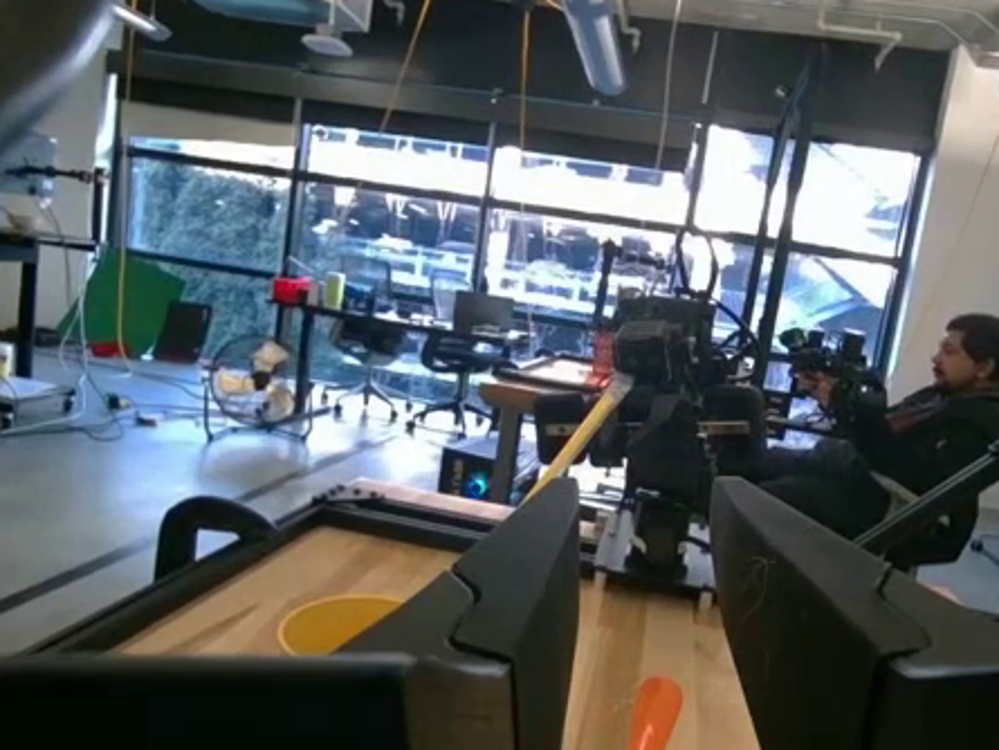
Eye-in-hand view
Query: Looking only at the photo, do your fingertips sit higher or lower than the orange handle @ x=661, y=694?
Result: higher
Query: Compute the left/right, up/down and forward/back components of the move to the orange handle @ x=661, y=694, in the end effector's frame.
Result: right by 25 mm, down by 190 mm, forward by 169 mm
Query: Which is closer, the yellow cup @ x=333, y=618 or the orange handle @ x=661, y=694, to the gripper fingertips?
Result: orange handle
